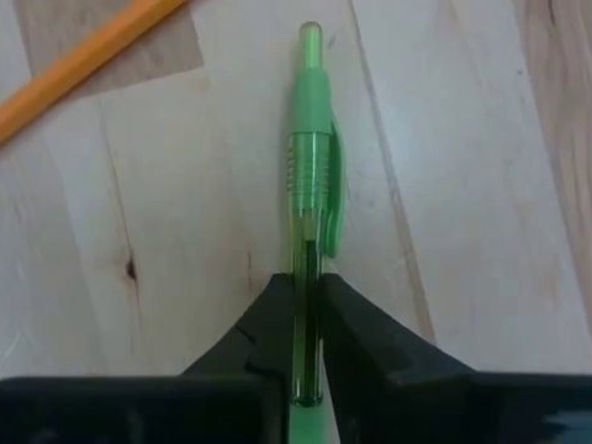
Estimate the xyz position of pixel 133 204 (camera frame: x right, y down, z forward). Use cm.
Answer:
(-3.5, -0.4, 8.5)

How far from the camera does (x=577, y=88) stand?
0.312ft

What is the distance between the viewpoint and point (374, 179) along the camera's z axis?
3.59 inches

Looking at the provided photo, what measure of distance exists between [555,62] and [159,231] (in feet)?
0.32

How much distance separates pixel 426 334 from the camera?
0.314ft

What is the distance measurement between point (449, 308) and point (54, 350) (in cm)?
9.1

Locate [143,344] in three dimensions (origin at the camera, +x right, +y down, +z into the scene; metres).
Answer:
(-0.034, 0.028, 0.088)

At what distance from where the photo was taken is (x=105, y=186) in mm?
84

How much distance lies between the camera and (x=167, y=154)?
0.09 meters

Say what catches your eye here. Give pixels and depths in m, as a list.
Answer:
- green pen (308, 147): 0.085 m

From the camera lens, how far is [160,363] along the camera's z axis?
0.09 meters

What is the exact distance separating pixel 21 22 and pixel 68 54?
0.01 metres

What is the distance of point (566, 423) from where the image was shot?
39 mm

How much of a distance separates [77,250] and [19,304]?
18 millimetres

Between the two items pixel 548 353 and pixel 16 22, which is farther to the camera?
pixel 548 353

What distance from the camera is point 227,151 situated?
0.285 feet
